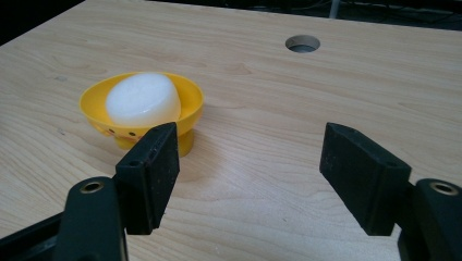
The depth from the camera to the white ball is 20 cm.
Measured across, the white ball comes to 6 cm.
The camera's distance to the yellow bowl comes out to 20 cm.
